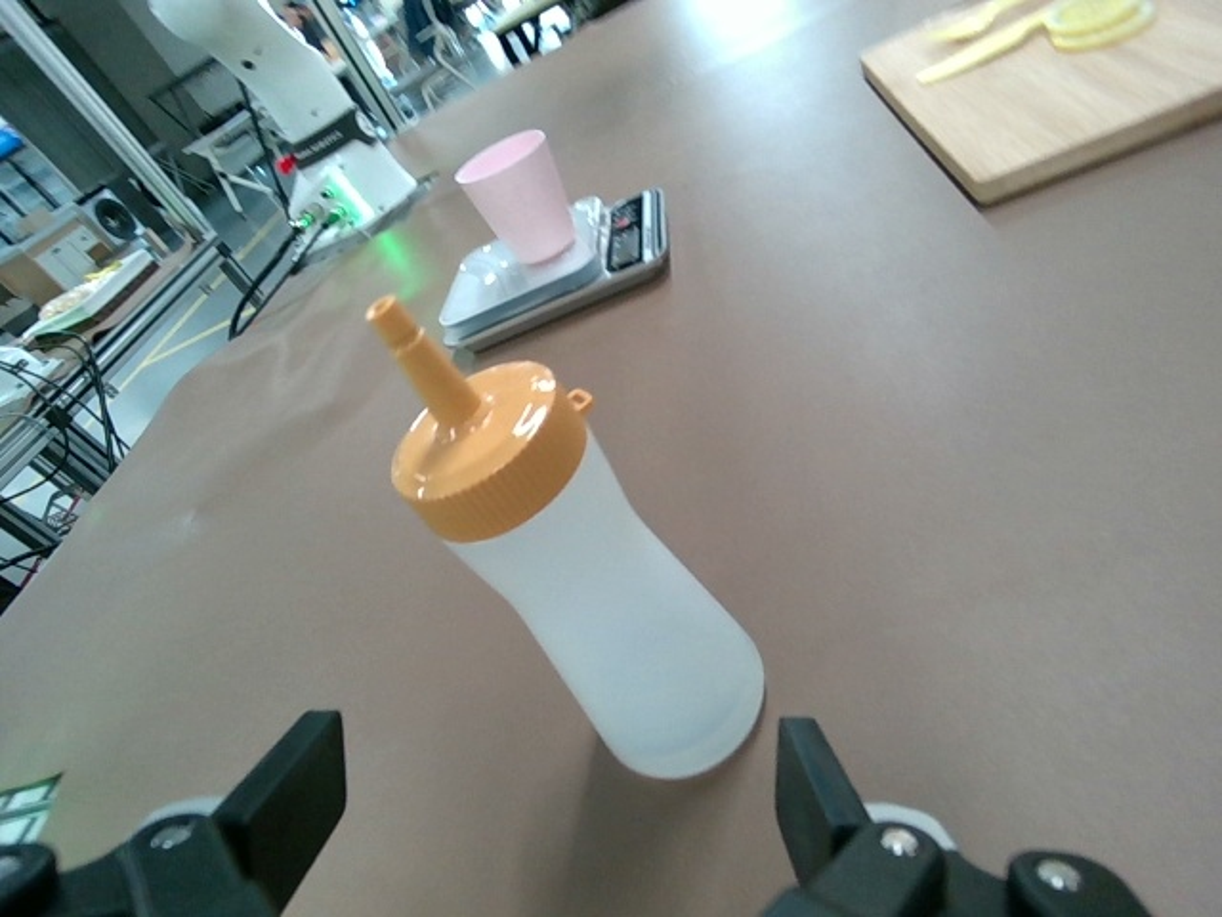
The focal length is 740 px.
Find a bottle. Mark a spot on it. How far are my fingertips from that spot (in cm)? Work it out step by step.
Where the fingertips would meet: pixel (567, 731), depth ≈ 16.4 cm
Bottle: pixel (583, 574), depth ≈ 20.8 cm
Forward = object depth − fingertip depth = 20.8 − 16.4 = 4.4 cm
Right of the fingertips ≈ 0.2 cm
Down from the fingertips ≈ -2.8 cm
Distance = √(forward² + right² + down²) = √(4.4² + 0.2² + (-2.8)²) = 5.2 cm
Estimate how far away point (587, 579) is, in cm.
21.0
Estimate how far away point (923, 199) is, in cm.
49.1
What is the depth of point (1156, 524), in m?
0.262
